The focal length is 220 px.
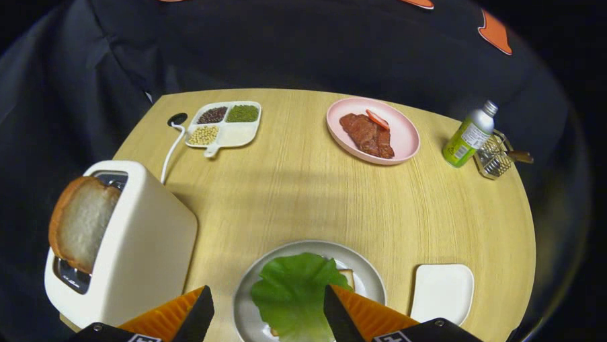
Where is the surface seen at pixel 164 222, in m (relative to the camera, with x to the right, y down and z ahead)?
(-0.157, 0.063, 0.208)

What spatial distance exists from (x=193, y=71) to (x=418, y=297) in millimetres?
968

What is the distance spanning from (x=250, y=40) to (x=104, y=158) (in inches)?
30.75

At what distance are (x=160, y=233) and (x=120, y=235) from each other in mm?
67

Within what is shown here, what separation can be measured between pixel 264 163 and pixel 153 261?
0.275 meters

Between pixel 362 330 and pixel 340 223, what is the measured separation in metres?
0.261

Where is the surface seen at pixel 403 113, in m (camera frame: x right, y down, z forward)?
(0.282, -0.191, 0.556)

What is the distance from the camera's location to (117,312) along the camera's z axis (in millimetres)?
100

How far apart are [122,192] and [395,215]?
39.0cm

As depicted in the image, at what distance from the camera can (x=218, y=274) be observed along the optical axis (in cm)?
26.5

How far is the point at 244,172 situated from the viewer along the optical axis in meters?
0.390

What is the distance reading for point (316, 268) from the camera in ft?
0.855

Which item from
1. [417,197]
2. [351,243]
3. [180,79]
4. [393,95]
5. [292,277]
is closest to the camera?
[292,277]

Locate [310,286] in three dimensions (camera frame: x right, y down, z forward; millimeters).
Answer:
(14, 163, 241)

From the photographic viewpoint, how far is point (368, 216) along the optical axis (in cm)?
34.5

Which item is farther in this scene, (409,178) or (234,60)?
(234,60)

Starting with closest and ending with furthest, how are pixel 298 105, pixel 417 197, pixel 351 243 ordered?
pixel 351 243
pixel 417 197
pixel 298 105

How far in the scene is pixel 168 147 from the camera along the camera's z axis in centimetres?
43.2

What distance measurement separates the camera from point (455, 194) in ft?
1.261

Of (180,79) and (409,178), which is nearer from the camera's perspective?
(409,178)

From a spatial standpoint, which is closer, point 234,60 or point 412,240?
point 412,240

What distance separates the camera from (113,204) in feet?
0.485

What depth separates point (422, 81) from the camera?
21.20 inches
